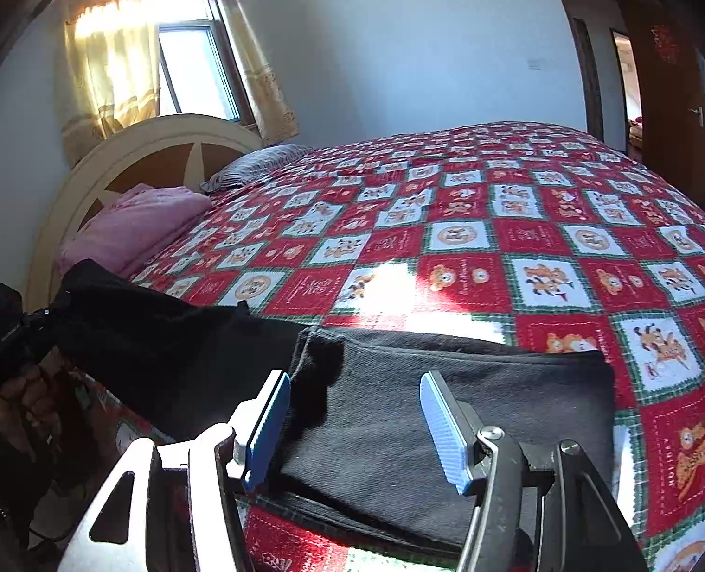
Of the pink folded blanket at (132, 227) and the red patterned bedspread at (489, 241), the shallower in depth is the red patterned bedspread.
The difference in camera distance, the headboard at (132, 158) minus the black pants at (381, 414), is seven hundred thirty-three millimetres.
As the crow flies, the grey pillow at (257, 165) to the red patterned bedspread at (489, 241) is one thousand two hundred eighty-one millimetres.
The point at (553, 285) appears at a camera distance of two hundred thirty millimetres.
Between the headboard at (132, 158) and the point at (356, 339), the distance is one thousand three hundred seventy millimetres.
Checking the grey pillow at (257, 165) against the point at (356, 339), the one with less depth is the point at (356, 339).
